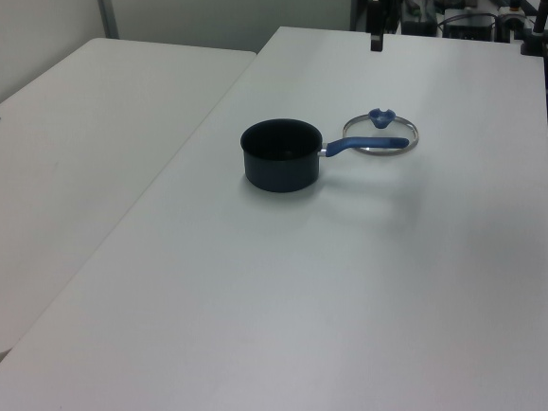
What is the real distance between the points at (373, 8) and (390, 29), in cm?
14.3
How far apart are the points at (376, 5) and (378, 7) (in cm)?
0.5
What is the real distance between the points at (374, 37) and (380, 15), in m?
0.052
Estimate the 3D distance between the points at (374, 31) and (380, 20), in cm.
2.2
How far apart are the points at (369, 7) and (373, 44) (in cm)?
7.7
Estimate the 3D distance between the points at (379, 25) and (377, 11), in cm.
2.3
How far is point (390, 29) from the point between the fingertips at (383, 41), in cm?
4.4
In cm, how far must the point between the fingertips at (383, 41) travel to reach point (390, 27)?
4.5
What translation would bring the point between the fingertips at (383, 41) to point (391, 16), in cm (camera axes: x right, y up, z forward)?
1.7, 5.0, 1.0
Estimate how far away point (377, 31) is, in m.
1.013
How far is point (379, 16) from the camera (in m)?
0.998
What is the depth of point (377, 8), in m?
0.992
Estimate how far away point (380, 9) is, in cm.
99.1
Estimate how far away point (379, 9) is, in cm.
99.2
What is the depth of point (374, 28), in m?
1.019
